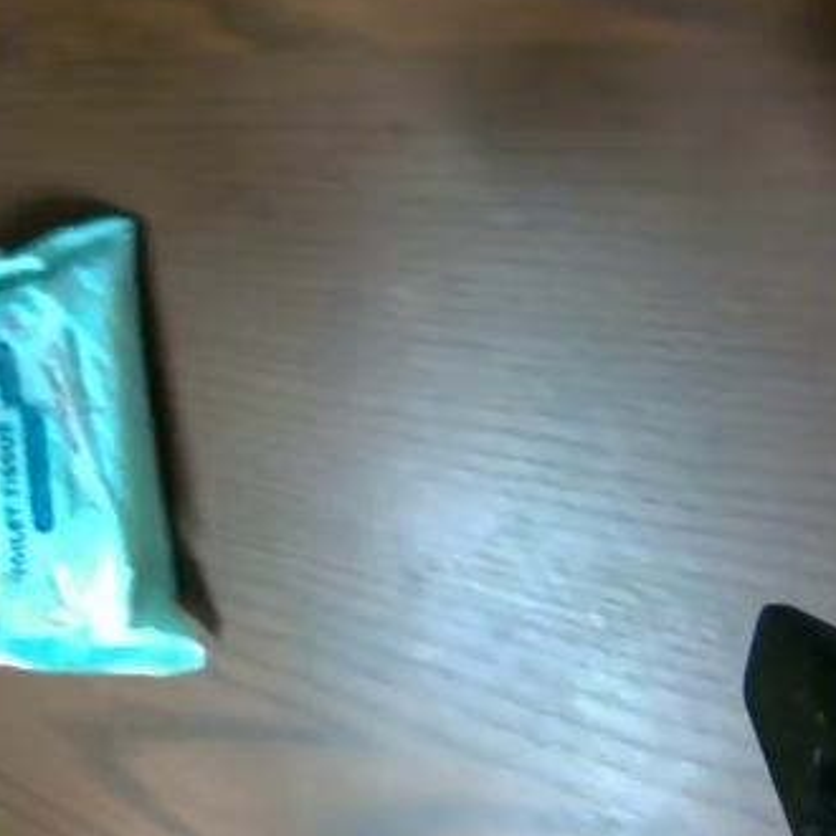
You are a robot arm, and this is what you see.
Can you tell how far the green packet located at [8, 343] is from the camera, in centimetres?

roughly 20.3 centimeters

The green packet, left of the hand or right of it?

left

